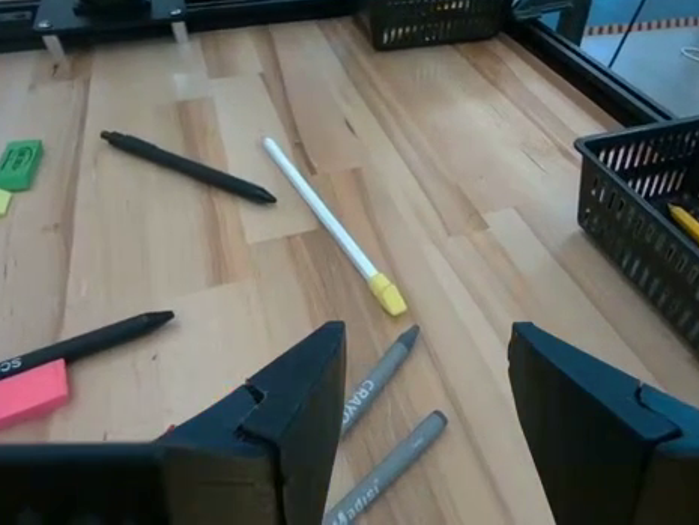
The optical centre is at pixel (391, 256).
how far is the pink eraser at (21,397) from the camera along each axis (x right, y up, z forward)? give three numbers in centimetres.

(-15.1, -5.8, 20.0)

